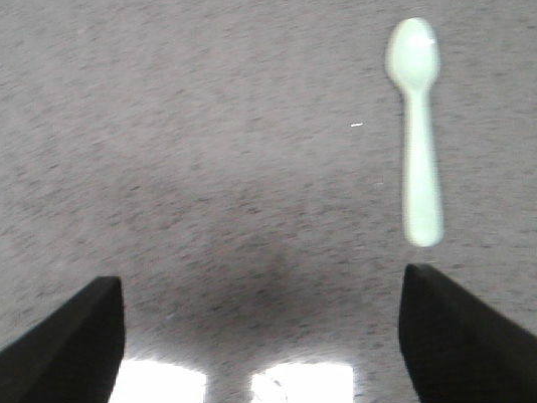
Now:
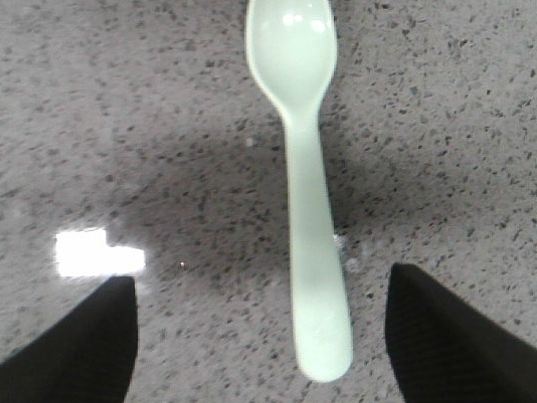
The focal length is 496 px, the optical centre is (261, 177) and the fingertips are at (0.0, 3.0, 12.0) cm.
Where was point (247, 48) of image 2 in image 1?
[388, 63]
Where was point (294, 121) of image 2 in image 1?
[413, 96]
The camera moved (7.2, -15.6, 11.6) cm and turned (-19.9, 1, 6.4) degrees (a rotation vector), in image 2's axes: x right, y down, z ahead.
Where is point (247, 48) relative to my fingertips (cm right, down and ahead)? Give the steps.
In image 1: (388, 63)
Lens distortion: small
Corrected for the turn = (388, 63) rotated by (19.9, -1, -6.4) degrees = (373, -158)
Parallax in y = -158 − 48 = -206 px
Pixels from centre = -158 − 177 = -335 px
Depth = (focal length × move down − pixels from centre × move ahead) ÷ parallax = (496 × (-15.6) − (-335) × 11.6) ÷ (-206) = (-7737.6 − (-3886)) ÷ (-206) = -3851.6 ÷ (-206) = 18.7 cm
Right of the camera = (x − centre x) × depth ÷ focal length = (247 − 261) × 18.7 ÷ 496 = -0.5 cm
Down from the camera = (y − centre y) × depth ÷ focal length = (48 − 177) × 18.7 ÷ 496 = -4.9 cm
From the fingertips = (right, down, depth) − fingertips = (-0.5, -4.9, 18.7) − (0.0, 3.0, 12.0) = (-0.5, -7.9, 6.7) cm
Between the fingers? no
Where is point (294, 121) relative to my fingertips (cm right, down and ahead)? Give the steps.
In image 1: (413, 96)
Lens distortion: small
Corrected for the turn = (413, 96) rotated by (19.9, -1, -6.4) degrees = (402, -118)
Parallax in y = -118 − 121 = -239 px
Pixels from centre = -118 − 177 = -295 px
Depth = (focal length × move down − pixels from centre × move ahead) ÷ parallax = (496 × (-15.6) − (-295) × 11.6) ÷ (-239) = (-7737.6 − (-3422)) ÷ (-239) = -4315.6 ÷ (-239) = 18.1 cm
Right of the camera = (x − centre x) × depth ÷ focal length = (294 − 261) × 18.1 ÷ 496 = 1.2 cm
Down from the camera = (y − centre y) × depth ÷ focal length = (121 − 177) × 18.1 ÷ 496 = -2.0 cm
From the fingertips = (right, down, depth) − fingertips = (1.2, -2.0, 18.1) − (0.0, 3.0, 12.0) = (1.2, -5.0, 6.1) cm
Between the fingers? no
